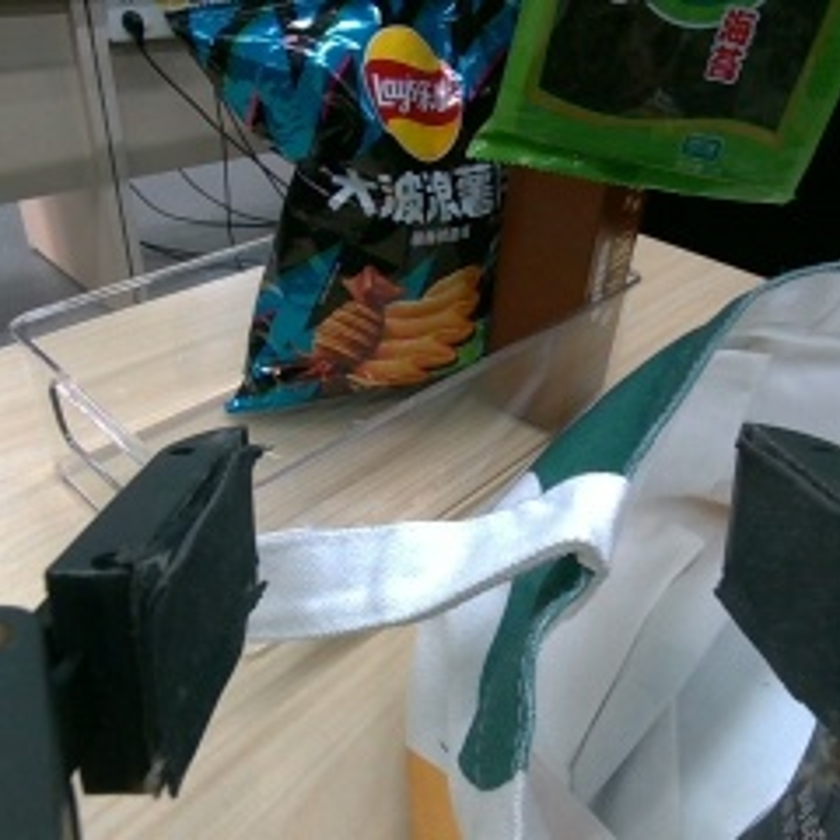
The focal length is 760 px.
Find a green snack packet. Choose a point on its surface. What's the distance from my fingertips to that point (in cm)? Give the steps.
Where the fingertips would meet: pixel (498, 471), depth ≈ 11.4 cm
Green snack packet: pixel (666, 96), depth ≈ 27.7 cm
Ahead = object depth − fingertip depth = 27.7 − 11.4 = 16.3 cm
Right of the fingertips ≈ 7.6 cm
Down from the fingertips ≈ -12.7 cm
Total distance = √(ahead² + right² + down²) = √(16.3² + 7.6² + (-12.7)²) = 22.0 cm
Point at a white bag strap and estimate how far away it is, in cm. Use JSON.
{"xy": [358, 579], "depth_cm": 16.7}
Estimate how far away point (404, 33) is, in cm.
32.4
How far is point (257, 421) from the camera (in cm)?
39.2
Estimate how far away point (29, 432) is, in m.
0.374
